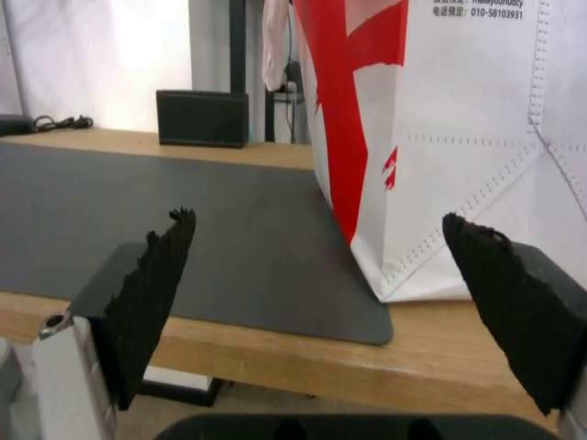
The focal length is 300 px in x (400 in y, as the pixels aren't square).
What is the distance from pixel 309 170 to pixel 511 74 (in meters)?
0.389

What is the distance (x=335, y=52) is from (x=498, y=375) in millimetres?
194

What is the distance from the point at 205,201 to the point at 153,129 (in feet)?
1.949

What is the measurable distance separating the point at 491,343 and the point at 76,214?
17.06 inches

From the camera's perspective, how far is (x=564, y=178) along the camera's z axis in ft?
0.672

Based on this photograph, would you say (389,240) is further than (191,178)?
No

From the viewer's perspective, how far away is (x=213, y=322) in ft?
0.677

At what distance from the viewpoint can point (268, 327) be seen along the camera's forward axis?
202mm

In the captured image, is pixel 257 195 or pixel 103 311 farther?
pixel 257 195

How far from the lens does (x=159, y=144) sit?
0.715 metres

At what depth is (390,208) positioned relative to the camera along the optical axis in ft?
0.690

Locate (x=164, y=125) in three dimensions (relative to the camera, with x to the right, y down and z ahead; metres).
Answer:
(-0.311, -0.165, 0.698)

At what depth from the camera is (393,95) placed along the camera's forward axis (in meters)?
0.199

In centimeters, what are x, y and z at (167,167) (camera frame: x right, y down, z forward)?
(-23.0, -6.9, 53.2)

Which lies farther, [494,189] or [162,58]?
[162,58]

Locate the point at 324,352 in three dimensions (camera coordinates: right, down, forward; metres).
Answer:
(0.018, 0.063, 0.186)

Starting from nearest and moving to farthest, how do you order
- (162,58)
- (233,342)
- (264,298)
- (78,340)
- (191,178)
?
1. (78,340)
2. (233,342)
3. (264,298)
4. (191,178)
5. (162,58)

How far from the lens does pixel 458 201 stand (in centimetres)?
20.7

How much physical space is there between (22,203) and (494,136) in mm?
518

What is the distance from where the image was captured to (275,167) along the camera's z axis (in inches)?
22.44

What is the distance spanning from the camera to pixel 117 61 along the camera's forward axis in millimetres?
833

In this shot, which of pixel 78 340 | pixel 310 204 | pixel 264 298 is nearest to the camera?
pixel 78 340

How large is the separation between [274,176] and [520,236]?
36.5 cm
